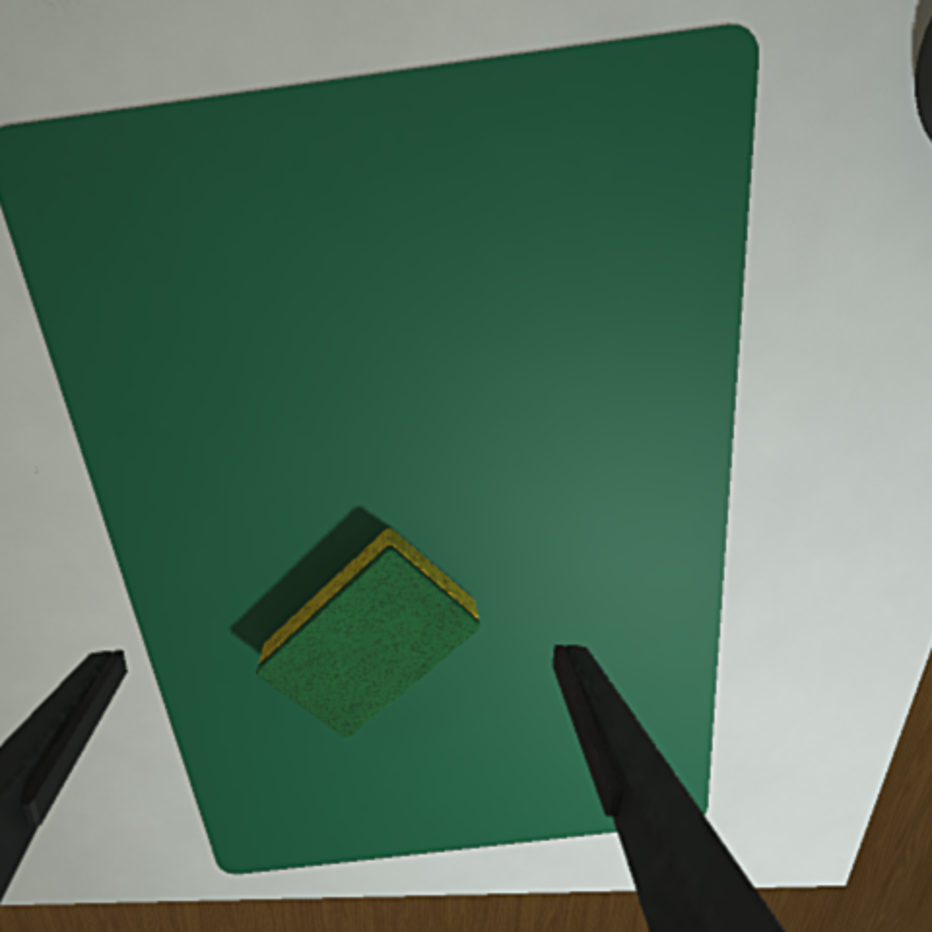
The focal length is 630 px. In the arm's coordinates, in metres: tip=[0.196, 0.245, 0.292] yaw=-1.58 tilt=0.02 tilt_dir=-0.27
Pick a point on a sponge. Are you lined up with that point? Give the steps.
Sponge: pixel (367, 635)
Where the gripper would land: (368, 393)
Offset right in the picture ≈ -0.002 m
Offset up in the picture ≈ -0.122 m
Picture right, in the arm's axes = (cos(yaw), sin(yaw)) = (cos(-1.58), sin(-1.58)) = (-0.009, -1.000)
Picture up, in the arm's axes = (-sin(yaw), cos(yaw)) = (1.000, -0.009)
Move = offset right × picture right + offset up × picture up = -0.002 × (-0.009, -1.000) + (-0.122) × (1.000, -0.009) = (-0.122, 0.003) m
Target = tip + move = (0.196, 0.245) + (-0.122, 0.003) = (0.074, 0.248) m
Length of the move = √((-0.122)² + 0.003²) = 0.122 m
Lined up (within 0.02 m)? 0.122 ≥ 0.02, so no
